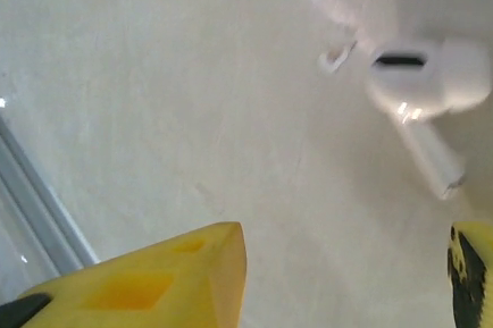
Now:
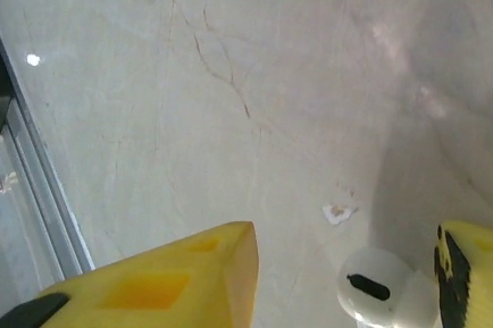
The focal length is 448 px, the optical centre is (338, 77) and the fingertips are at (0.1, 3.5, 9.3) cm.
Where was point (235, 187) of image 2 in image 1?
[221, 79]
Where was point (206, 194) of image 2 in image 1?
[190, 100]
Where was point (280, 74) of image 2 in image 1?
out of view
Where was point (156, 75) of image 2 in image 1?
out of view
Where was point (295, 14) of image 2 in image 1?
out of view
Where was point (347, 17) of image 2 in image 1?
out of view
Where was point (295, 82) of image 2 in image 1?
out of view
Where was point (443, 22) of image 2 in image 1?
out of view
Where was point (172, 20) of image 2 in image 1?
out of view
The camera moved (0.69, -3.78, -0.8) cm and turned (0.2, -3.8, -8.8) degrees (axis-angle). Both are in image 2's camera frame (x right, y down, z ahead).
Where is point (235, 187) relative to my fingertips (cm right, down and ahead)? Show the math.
Same point in image 1: (221, 79)
Lens distortion: small
Without the rotation = (221, 79) rotated by (-0.2, 3.8, 8.8) degrees = (253, 65)
Disparity in y = 65 - 187 = -122 px
Pixels from centre = 65 - 77 = -12 px
Depth = (focal length * move down - pixels from centre * move ahead) / disparity = (448 * (-3.78) - (-12) * (-0.8)) / (-122) = (-1693.44 - 9.6) / (-122) = -1703.04 / (-122) = 14.0 cm
Right of the camera = (x - centre x) * depth / focal length = (235 - 338) * 14.0 / 448 = -3.2 cm
Down from the camera = (y - centre y) * depth / focal length = (187 - 77) * 14.0 / 448 = 3.4 cm
Offset = (right, down, depth) - fingertips = (-3.2, 3.4, 14.0) - (0.1, 3.5, 9.3) = (-3.3, -0.1, 4.7) cm
Is that point where the fingertips would close? no
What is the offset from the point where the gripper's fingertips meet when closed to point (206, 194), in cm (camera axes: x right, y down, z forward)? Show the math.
Same point in image 1: (190, 100)
Lens distortion: small
Without the rotation = (190, 100) rotated by (-0.2, 3.8, 8.8) degrees = (220, 81)
Disparity in y = 81 - 194 = -113 px
Pixels from centre = 81 - 77 = 4 px
Depth = (focal length * move down - pixels from centre * move ahead) / disparity = (448 * (-3.78) - 4 * (-0.8)) / (-113) = (-1693.44 - (-3.2)) / (-113) = -1690.24 / (-113) = 15.0 cm
Right of the camera = (x - centre x) * depth / focal length = (206 - 338) * 15.0 / 448 = -4.4 cm
Down from the camera = (y - centre y) * depth / focal length = (194 - 77) * 15.0 / 448 = 3.9 cm
Offset = (right, down, depth) - fingertips = (-4.4, 3.9, 15.0) - (0.1, 3.5, 9.3) = (-4.5, 0.4, 5.7) cm
Is that point where the fingertips would close? no
